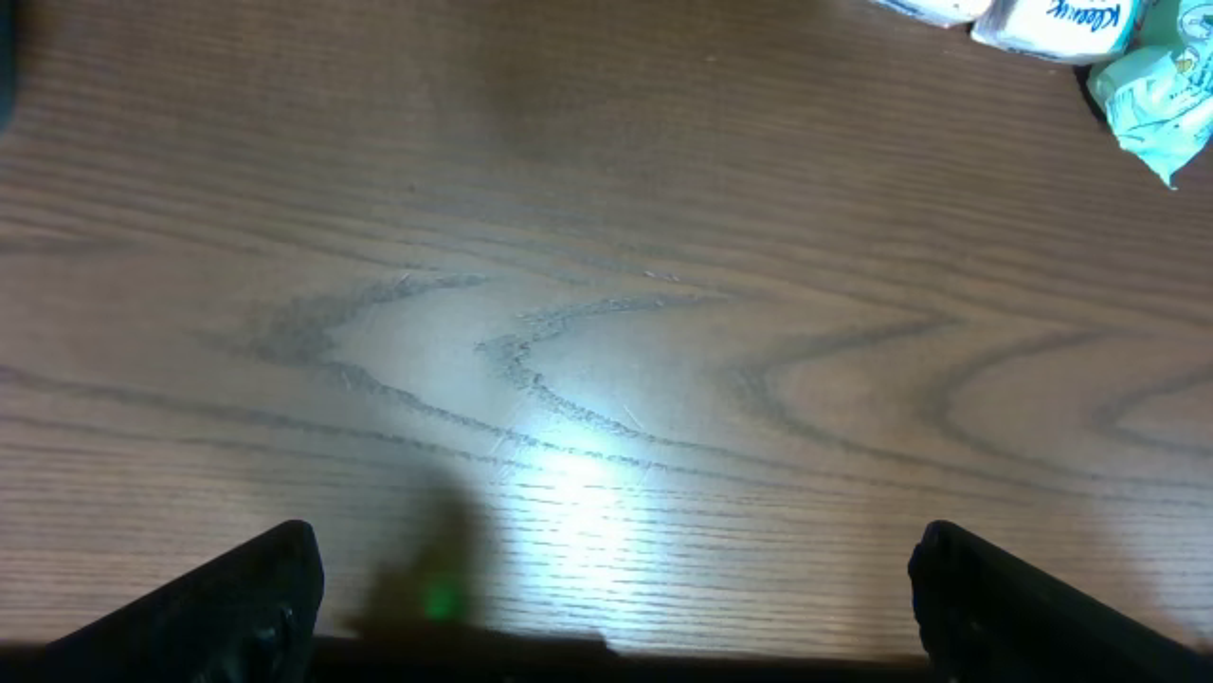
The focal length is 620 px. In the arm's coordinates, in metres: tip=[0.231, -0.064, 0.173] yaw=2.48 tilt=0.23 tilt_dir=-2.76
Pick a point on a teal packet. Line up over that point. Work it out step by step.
Teal packet: at (1151, 88)
Going straight down, the gripper lands at: (560, 315)
Offset right in the picture ≈ 0.237 m
Offset up in the picture ≈ 0.096 m
Picture right, in the arm's axes = (cos(yaw), sin(yaw)) = (cos(2.48), sin(2.48)) = (-0.789, 0.614)
Picture up, in the arm's axes = (-sin(yaw), cos(yaw)) = (-0.614, -0.789)
Move = offset right × picture right + offset up × picture up = 0.237 × (-0.789, 0.614) + 0.096 × (-0.614, -0.789) = (-0.246, 0.070) m
New position = tip + move = (0.231, -0.064) + (-0.246, 0.070) = (-0.015, 0.006) m
Length of the move = √((-0.246)² + 0.070²) = 0.256 m
Lined up to begin with (within 0.02 m)? 0.256 ≥ 0.02, so no
